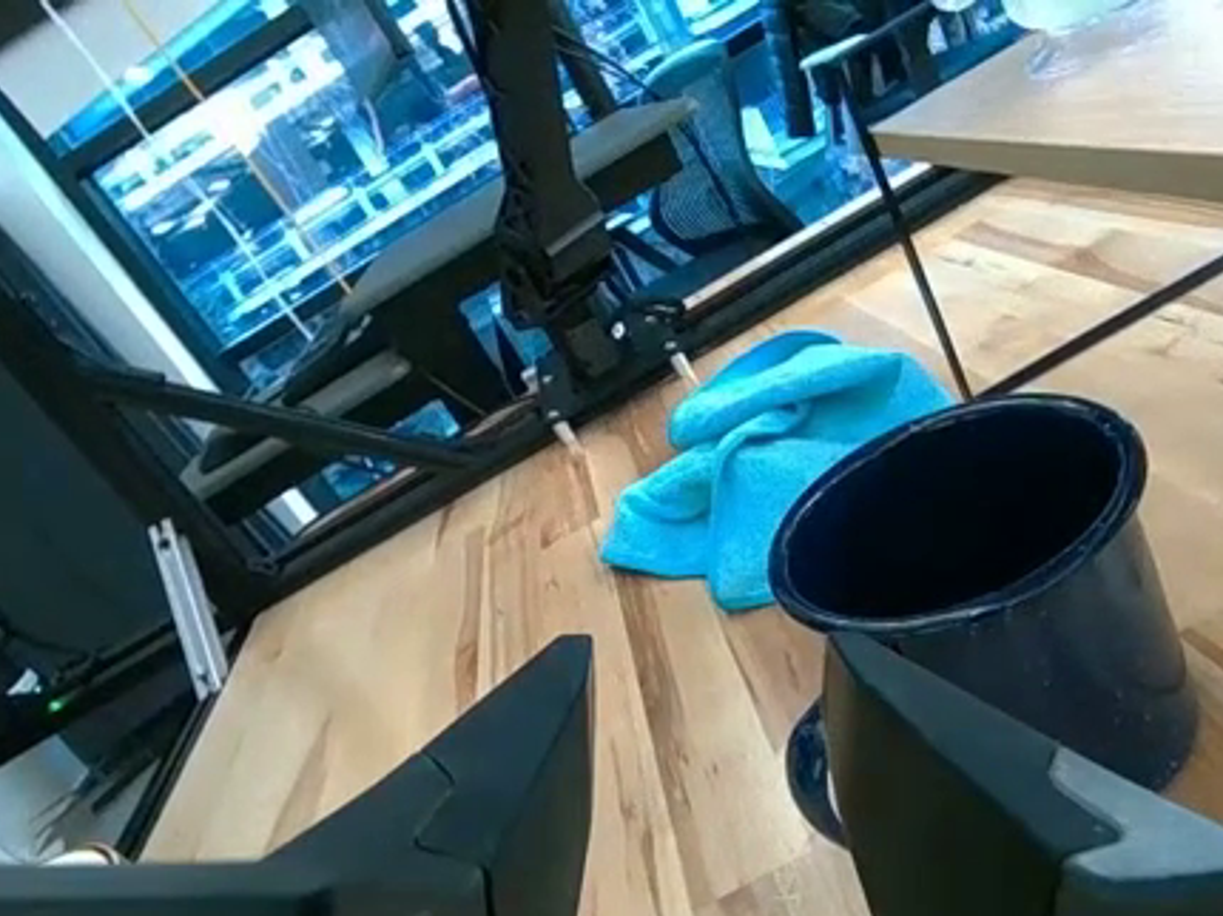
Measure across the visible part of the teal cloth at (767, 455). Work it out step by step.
Physical size ≈ 16.2 cm
Endpoints: (660, 575), (863, 349)
Size in pixels = √((863 - 660)² + (575 - 349)²) = 304 px
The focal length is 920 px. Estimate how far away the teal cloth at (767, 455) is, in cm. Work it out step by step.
Depth = focal length × physical size / size in pixels = 920 × 16.2 / 304 = 49.0 cm
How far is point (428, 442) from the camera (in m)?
0.785
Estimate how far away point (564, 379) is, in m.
0.785
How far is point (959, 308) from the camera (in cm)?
57.3
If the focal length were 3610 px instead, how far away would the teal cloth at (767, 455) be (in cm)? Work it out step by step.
Depth = focal length × physical size / size in pixels = 3610 × 16.2 / 304 = 192.4 cm
